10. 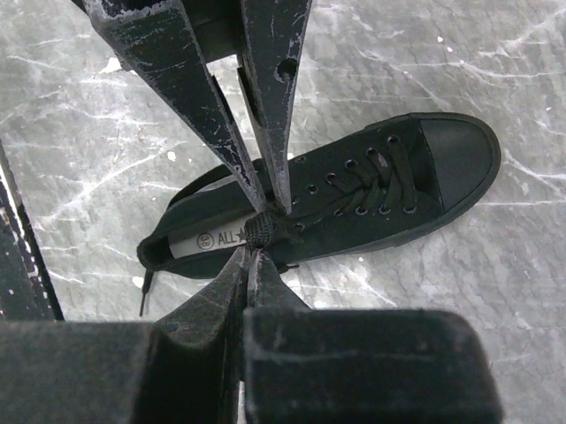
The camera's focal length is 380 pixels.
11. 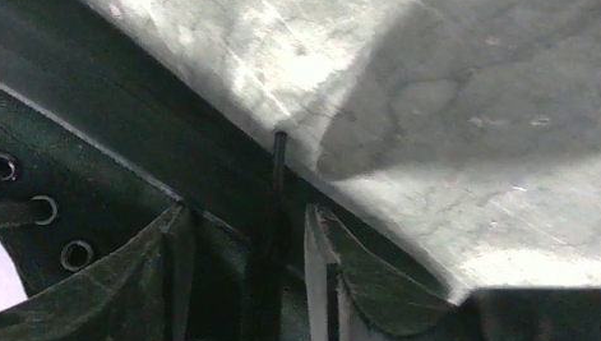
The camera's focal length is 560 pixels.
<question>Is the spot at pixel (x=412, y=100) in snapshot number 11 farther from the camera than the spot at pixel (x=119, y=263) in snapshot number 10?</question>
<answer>No</answer>
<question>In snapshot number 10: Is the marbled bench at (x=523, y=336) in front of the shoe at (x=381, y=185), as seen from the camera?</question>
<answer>No</answer>
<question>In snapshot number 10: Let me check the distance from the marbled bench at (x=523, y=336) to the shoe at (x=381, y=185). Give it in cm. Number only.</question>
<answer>17.7</answer>
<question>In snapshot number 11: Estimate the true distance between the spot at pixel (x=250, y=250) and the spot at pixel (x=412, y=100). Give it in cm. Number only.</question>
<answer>7.2</answer>
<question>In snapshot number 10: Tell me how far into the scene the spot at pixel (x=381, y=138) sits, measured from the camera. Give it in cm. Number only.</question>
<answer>26.1</answer>
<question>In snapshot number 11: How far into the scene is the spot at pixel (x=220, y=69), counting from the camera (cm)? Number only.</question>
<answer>12.9</answer>
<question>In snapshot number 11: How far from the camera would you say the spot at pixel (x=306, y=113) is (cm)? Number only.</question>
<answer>12.8</answer>
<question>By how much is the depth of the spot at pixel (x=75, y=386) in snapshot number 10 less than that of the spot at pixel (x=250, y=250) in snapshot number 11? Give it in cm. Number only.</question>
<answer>12.6</answer>
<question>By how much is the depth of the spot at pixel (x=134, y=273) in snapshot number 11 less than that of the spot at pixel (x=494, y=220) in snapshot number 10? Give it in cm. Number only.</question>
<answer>20.7</answer>
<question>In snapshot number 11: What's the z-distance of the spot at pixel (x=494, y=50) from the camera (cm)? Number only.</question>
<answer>8.4</answer>
